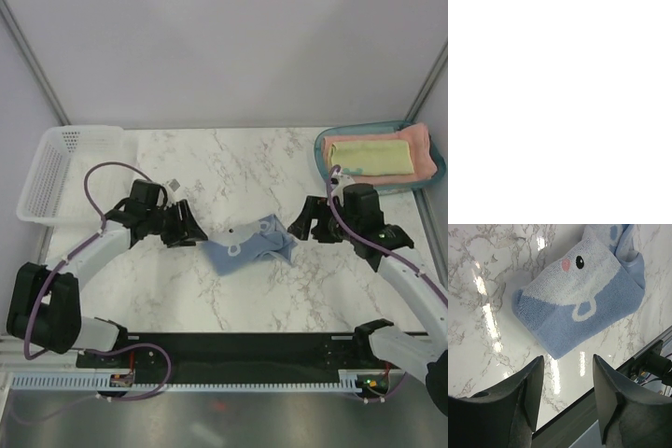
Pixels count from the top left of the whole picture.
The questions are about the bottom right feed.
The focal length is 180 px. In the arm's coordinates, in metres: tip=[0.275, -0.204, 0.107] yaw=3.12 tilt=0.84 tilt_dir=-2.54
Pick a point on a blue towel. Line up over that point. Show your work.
Blue towel: pixel (580, 299)
Where the gripper would land: (511, 327)
Gap right in the picture ≈ 0.074 m
Gap up in the picture ≈ 0.028 m
Picture right, in the arm's axes = (cos(yaw), sin(yaw)) = (cos(3.12), sin(3.12)) = (-1.000, 0.022)
Picture up, in the arm's axes = (-sin(yaw), cos(yaw)) = (-0.022, -1.000)
Move = gap right × picture right + gap up × picture up = 0.074 × (-1.000, 0.022) + 0.028 × (-0.022, -1.000) = (-0.075, -0.026) m
Target = tip + move = (0.275, -0.204) + (-0.075, -0.026) = (0.200, -0.230) m
Distance to move = √((-0.075)² + (-0.026)²) = 0.079 m
Lined up to begin with (within 0.02 m)? 0.079 ≥ 0.02, so no
